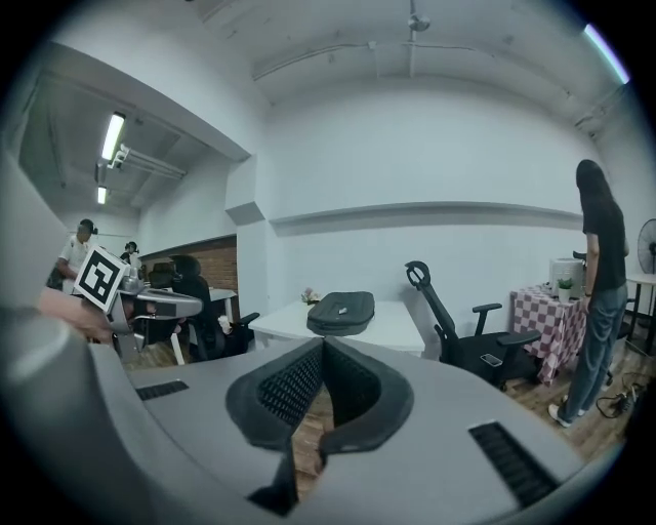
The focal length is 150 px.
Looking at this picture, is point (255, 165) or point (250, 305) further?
point (250, 305)

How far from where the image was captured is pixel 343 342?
3.76 inches

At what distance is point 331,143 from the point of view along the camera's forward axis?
3.970ft

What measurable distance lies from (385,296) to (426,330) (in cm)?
48.6

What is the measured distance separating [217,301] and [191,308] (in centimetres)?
182.7

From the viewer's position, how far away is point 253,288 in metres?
1.404

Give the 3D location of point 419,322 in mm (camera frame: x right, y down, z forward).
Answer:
(796, 528, 1166)

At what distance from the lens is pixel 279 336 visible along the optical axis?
680 mm

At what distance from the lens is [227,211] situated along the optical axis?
4.418ft

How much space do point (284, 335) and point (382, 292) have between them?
2.971 ft

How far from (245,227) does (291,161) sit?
2.584ft

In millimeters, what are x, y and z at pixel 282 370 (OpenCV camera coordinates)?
(-20, 50, 60)

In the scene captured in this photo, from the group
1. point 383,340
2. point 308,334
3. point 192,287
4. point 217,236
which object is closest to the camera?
point 383,340

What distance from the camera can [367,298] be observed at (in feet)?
2.862

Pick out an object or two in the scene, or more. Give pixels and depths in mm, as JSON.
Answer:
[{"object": "bag", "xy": [340, 313], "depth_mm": 786}]

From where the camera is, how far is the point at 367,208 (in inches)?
47.40

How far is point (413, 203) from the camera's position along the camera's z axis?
42.39 inches

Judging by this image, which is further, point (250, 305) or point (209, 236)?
point (209, 236)
